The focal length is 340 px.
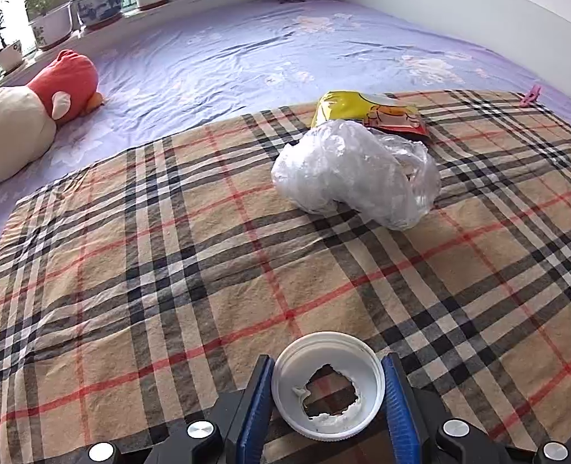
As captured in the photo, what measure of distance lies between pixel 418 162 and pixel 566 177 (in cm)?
16.1

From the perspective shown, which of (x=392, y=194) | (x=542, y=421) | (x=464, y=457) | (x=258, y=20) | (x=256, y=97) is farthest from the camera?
(x=258, y=20)

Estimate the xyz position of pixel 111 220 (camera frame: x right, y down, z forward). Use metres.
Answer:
(-0.113, -0.010, 0.201)

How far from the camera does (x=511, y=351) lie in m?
0.115

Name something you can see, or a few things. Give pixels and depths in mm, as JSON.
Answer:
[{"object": "plaid blanket", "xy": [154, 270], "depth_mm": 166}]

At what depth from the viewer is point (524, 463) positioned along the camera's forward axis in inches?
1.98

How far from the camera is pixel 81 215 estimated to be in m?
0.212

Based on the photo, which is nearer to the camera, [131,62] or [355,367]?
[355,367]

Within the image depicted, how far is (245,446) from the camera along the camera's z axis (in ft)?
0.222

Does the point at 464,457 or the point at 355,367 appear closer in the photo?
the point at 464,457

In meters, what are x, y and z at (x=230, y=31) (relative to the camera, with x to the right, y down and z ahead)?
(-0.246, -0.828, 1.222)

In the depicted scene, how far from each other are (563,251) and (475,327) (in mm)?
88

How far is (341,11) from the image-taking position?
1362 mm

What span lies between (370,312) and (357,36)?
1288 millimetres

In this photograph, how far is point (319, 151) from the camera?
161mm

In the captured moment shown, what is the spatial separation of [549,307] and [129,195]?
259mm

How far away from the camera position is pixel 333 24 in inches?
49.09

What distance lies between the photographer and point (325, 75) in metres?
0.889
